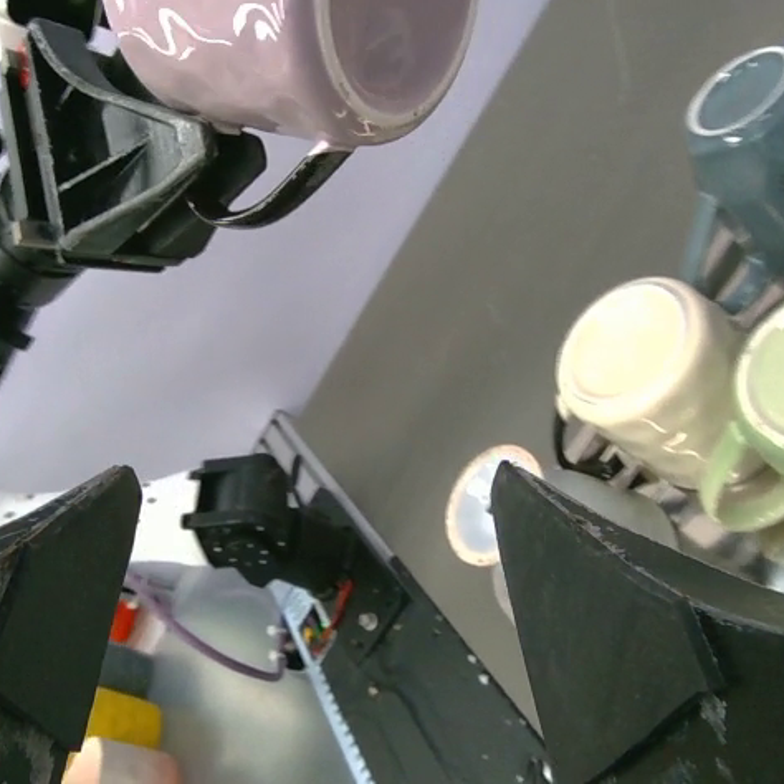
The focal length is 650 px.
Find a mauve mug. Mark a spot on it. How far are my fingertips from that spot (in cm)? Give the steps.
Where the fingertips would meet: pixel (316, 480), depth ≈ 14.9 cm
Mauve mug: pixel (338, 68), depth ≈ 16.5 cm
Ahead = object depth - fingertip depth = 16.5 - 14.9 = 1.6 cm
Right of the fingertips ≈ 0.5 cm
Down from the fingertips ≈ -10.3 cm
Distance = sqrt(ahead^2 + right^2 + down^2) = sqrt(1.6^2 + 0.5^2 + (-10.3)^2) = 10.4 cm
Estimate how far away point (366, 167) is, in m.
0.780
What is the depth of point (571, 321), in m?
0.485
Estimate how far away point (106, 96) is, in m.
0.238
